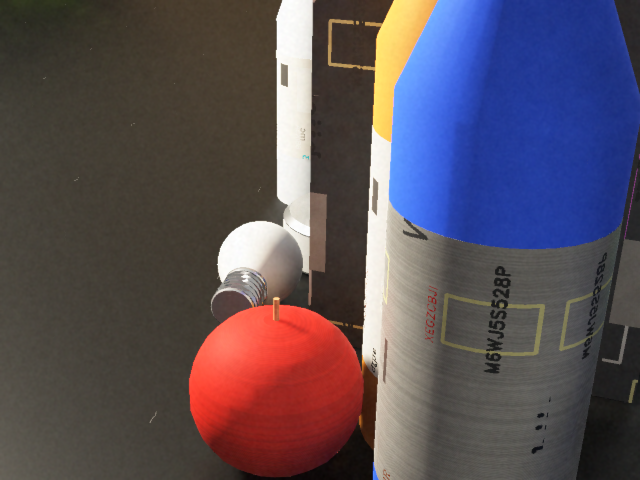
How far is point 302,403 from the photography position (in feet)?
1.14

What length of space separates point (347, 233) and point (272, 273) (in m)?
0.06

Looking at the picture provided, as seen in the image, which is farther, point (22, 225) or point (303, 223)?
point (22, 225)

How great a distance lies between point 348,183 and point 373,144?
0.09 meters

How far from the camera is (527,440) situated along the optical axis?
0.28 metres

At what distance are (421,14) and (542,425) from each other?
151mm

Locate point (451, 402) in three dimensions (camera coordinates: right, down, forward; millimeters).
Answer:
(43, 53, 280)

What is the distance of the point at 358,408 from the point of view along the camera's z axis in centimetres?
37.2

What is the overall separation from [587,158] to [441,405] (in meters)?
0.09

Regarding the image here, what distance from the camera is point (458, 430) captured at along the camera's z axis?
28.3 centimetres

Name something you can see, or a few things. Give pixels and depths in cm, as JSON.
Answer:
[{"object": "bulb", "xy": [256, 268], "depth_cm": 48.6}]

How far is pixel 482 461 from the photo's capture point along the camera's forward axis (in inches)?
11.25

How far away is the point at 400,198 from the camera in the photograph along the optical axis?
0.27 m

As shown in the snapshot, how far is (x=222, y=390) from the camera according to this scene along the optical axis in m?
0.35

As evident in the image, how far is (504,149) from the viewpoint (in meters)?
0.24

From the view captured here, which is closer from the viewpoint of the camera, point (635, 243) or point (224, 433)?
point (224, 433)

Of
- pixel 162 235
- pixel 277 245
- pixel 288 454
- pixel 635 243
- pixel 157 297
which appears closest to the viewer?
pixel 288 454

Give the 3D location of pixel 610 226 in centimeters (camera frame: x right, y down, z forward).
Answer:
(8.8, -0.4, 26.2)
